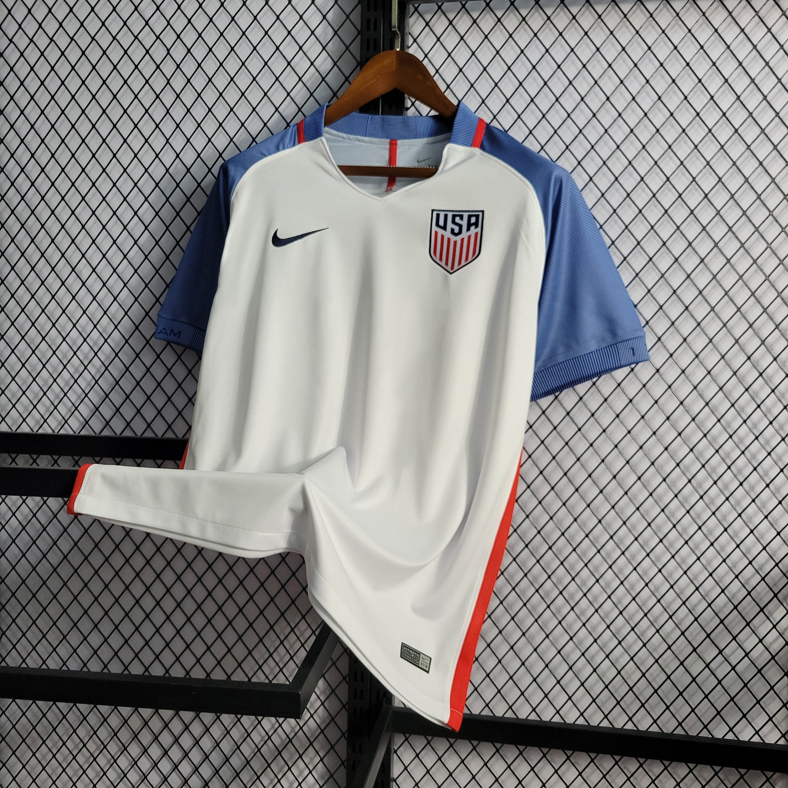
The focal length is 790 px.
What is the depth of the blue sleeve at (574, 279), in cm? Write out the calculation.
Endpoints: (488, 125), (545, 396)
True size ≈ 33.4 cm
Size in pixels = sqrt((545 - 488)^2 + (396 - 125)^2) = 277 px
Distance = focal length * true size / size in pixels = 790 * 33.4 / 277 = 95.3 cm
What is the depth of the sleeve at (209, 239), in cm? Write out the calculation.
Endpoints: (294, 124), (191, 349)
True size ≈ 30.4 cm
Size in pixels = sqrt((294 - 191)^2 + (349 - 124)^2) = 247 px
Distance = focal length * true size / size in pixels = 790 * 30.4 / 247 = 97.2 cm
